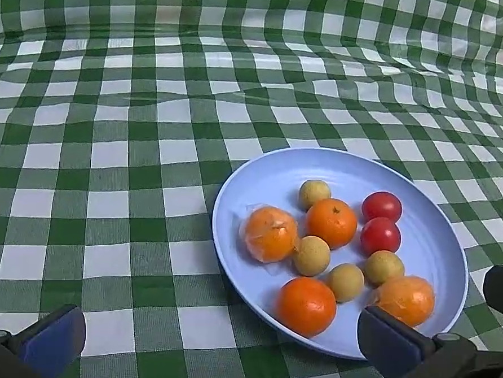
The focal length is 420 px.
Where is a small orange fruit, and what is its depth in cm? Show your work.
Position in the image: (270, 231)
Edges: (266, 206), (274, 262)
Apparent span = √((274 − 266)² + (262 − 206)²) = 57 px
Actual span ≈ 3.8 cm
Distance = focal length × actual span / apparent span = 420 × 3.8 / 57 = 28.0 cm
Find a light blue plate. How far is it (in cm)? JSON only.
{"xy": [431, 252], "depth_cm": 31.5}
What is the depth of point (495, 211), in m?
0.384
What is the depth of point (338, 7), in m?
0.567
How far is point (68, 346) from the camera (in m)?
0.120
